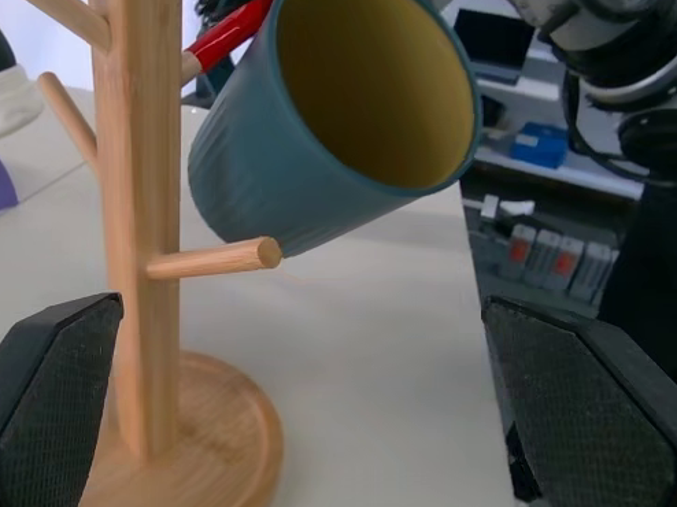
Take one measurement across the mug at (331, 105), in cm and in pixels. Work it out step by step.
Real size ≈ 9.0 cm
Opposite edges: (227, 83), (477, 136)
Apparent size = sqrt((477 - 227)^2 + (136 - 83)^2) = 256 px
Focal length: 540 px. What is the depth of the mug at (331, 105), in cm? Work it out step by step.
Distance from the camera = focal length * real size / apparent size = 540 * 9.0 / 256 = 19.0 cm
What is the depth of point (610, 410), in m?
0.067
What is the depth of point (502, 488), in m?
0.261
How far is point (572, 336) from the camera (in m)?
0.075
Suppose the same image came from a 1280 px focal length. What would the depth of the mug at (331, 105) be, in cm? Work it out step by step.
Distance from the camera = focal length * real size / apparent size = 1280 * 9.0 / 256 = 45.0 cm
